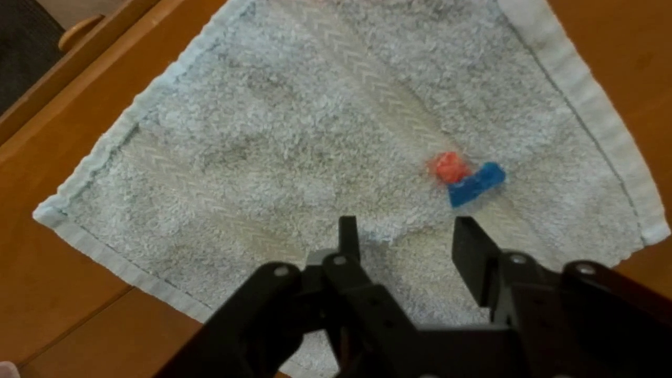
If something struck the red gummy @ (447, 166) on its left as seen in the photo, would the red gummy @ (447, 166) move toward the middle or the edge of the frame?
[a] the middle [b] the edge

b

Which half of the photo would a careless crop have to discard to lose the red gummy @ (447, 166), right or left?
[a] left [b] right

b

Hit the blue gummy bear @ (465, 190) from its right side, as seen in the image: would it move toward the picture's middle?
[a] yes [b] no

a

